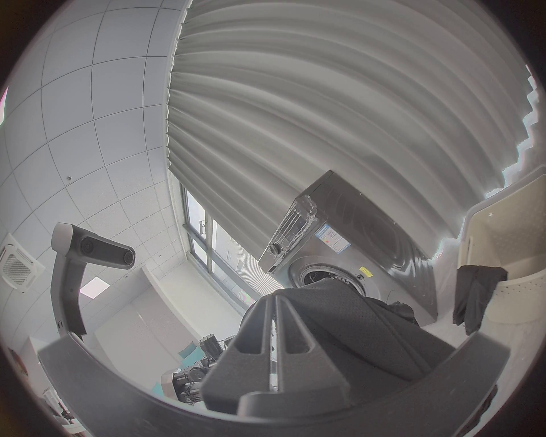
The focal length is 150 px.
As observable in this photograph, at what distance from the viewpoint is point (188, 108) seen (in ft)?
3.75

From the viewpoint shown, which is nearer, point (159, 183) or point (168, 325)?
point (159, 183)

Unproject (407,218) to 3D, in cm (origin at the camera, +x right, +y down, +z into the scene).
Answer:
(72.6, -0.1, 63.0)

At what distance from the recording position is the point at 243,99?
33.88 inches

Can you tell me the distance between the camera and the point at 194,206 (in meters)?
2.58

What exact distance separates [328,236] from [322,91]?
75.1 centimetres

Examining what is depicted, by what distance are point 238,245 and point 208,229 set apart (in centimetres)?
65.7

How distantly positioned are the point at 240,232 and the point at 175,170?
1.36m

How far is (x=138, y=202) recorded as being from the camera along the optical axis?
1795 mm

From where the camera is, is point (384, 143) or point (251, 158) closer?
point (384, 143)

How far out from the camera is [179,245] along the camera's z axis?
335.1cm

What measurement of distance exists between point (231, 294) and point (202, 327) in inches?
46.16

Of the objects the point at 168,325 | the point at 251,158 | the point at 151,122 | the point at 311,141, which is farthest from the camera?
the point at 168,325

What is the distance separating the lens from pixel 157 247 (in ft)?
8.91

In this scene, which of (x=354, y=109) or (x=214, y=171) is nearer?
(x=354, y=109)

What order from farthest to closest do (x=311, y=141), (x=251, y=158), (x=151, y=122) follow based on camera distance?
1. (x=151, y=122)
2. (x=251, y=158)
3. (x=311, y=141)

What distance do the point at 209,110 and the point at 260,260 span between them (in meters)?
1.28

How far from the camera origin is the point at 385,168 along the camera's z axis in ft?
1.99

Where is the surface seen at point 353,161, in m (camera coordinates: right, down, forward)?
(0.433, -0.311, 0.714)

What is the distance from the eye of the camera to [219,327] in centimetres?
312.9

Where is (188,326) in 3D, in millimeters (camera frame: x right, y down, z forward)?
(-1741, 2218, 2338)

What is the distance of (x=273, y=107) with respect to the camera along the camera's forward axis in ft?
2.61

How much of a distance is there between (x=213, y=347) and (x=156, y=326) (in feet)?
14.34
